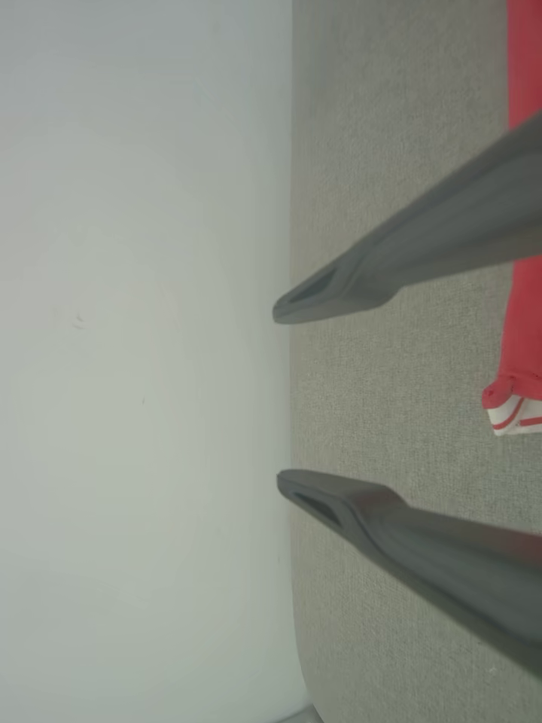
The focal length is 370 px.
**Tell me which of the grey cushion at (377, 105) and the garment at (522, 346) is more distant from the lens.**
the grey cushion

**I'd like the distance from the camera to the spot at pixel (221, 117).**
around 633 millimetres

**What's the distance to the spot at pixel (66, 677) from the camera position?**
around 458 millimetres

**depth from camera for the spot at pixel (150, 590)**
around 519 millimetres

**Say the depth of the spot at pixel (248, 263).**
around 632 millimetres

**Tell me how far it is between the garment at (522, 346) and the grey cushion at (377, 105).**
around 264 millimetres

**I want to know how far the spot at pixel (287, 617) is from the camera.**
around 618 millimetres

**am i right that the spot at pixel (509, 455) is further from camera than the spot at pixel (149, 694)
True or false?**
false

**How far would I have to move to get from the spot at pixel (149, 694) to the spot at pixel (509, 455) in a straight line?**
around 612 millimetres

